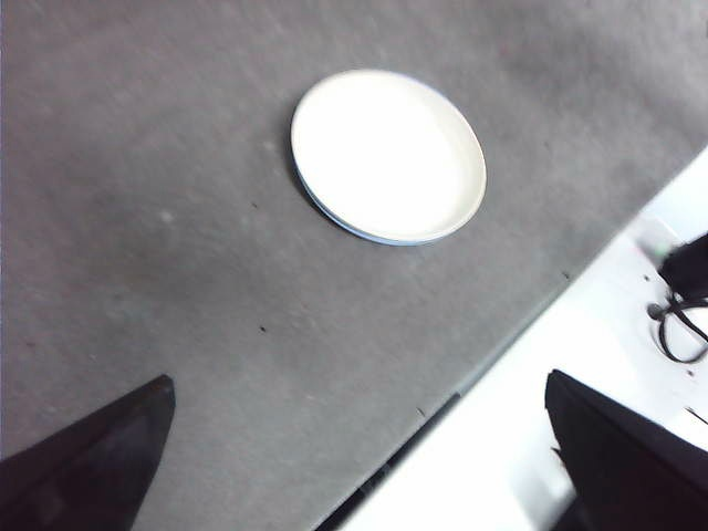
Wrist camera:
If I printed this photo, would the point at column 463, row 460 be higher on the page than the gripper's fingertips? no
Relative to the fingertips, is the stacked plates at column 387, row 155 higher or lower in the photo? higher
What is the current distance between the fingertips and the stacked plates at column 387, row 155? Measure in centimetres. 43.1 centimetres
